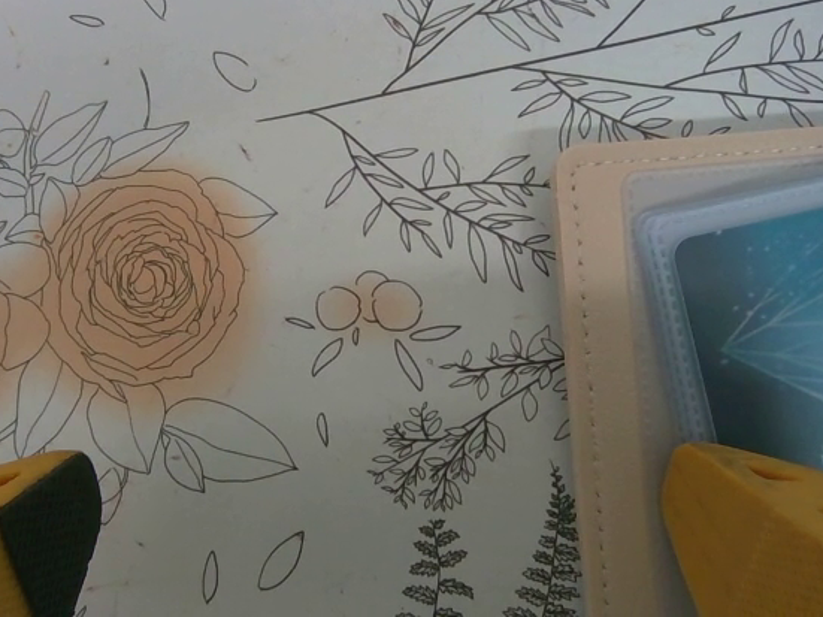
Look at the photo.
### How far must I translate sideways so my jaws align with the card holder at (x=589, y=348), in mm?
37 to the right

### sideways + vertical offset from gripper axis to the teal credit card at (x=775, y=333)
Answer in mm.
62 to the right / 22 up

